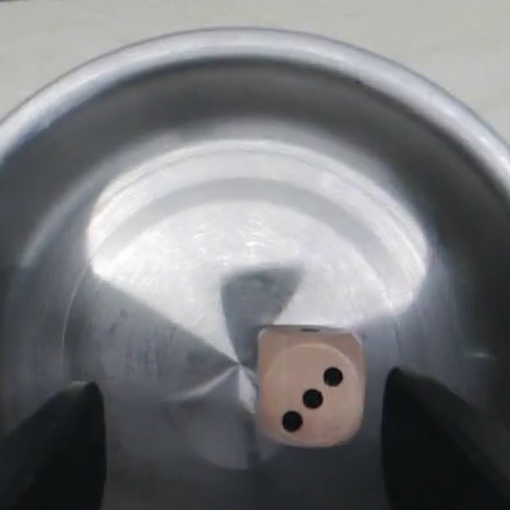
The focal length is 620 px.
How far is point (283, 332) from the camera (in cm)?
17.4
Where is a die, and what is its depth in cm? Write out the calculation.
Location: (310, 406)
Edge pixels: (309, 446), (312, 326)
Apparent size = √((312 - 309)² + (446 - 326)²) = 120 px
True size ≈ 3.3 cm
Depth = focal length · true size / apparent size = 620 · 3.3 / 120 = 17.1 cm
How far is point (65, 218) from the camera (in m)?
0.19
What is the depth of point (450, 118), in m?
0.15
